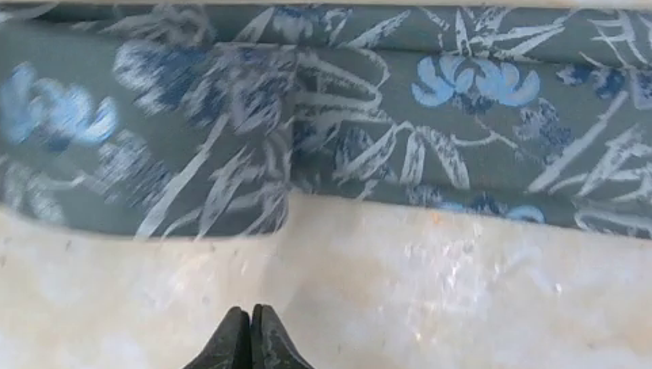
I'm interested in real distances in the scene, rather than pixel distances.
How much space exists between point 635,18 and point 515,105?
3.7 cm

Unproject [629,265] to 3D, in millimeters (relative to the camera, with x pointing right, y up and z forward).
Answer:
(82, -22, 166)

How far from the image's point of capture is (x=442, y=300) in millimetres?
167

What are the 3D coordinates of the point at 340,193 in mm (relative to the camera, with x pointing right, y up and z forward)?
(4, -3, 158)

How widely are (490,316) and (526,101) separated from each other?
0.060 meters

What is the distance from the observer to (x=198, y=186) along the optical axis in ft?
0.377

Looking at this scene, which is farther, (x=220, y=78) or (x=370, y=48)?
(x=370, y=48)

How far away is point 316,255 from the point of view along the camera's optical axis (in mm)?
166

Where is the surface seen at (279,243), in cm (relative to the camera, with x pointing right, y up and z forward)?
(-1.3, -1.7, 16.6)

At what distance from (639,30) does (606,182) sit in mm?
38

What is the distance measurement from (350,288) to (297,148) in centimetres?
4.4

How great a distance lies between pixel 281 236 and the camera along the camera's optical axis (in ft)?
0.543

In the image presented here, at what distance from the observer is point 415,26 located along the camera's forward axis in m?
0.154

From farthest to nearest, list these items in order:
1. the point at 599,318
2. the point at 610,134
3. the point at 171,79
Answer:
the point at 599,318 > the point at 610,134 > the point at 171,79

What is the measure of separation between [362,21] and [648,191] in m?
0.082

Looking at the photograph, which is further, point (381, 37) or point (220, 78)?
point (381, 37)

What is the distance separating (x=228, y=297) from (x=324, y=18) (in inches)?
3.20

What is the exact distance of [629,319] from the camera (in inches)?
6.61

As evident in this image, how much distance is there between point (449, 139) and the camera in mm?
149

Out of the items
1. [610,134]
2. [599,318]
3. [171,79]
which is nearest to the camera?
[171,79]

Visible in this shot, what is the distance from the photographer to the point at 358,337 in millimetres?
169

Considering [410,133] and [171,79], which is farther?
[410,133]

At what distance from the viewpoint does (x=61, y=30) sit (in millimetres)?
106
